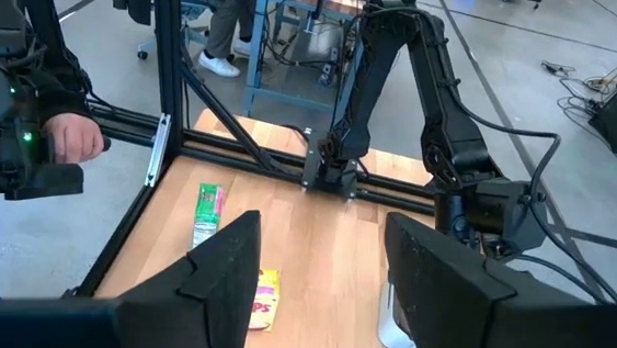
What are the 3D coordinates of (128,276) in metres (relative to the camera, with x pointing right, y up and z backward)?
(-0.303, -0.171, -0.587)

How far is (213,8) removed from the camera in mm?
2010

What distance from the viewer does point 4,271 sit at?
52.17 inches

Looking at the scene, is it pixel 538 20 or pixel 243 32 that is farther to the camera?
pixel 538 20

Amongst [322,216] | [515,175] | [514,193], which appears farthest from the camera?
[515,175]

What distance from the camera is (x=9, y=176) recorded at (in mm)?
363

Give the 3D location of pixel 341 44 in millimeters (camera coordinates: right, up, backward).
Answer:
(251, 1000, -2737)

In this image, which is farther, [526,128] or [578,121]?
[578,121]

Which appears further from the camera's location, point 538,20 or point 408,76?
point 538,20

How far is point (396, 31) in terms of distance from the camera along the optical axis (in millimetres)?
549

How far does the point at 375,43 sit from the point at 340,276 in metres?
0.419

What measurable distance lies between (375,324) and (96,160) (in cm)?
171.4

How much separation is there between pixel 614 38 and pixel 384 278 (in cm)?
623.0

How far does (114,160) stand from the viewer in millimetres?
1813

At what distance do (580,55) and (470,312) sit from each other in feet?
18.655

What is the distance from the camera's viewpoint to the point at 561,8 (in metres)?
5.610

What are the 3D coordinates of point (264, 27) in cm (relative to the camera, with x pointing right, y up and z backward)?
(-23.9, 79.1, -190.2)

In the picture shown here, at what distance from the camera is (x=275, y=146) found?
89.5 cm

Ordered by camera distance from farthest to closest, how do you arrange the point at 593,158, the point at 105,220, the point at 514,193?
the point at 593,158, the point at 105,220, the point at 514,193

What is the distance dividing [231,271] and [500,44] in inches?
194.61

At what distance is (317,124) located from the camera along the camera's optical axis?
227.0cm

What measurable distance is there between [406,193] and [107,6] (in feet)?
10.692

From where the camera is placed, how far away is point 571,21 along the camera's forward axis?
5.253 meters
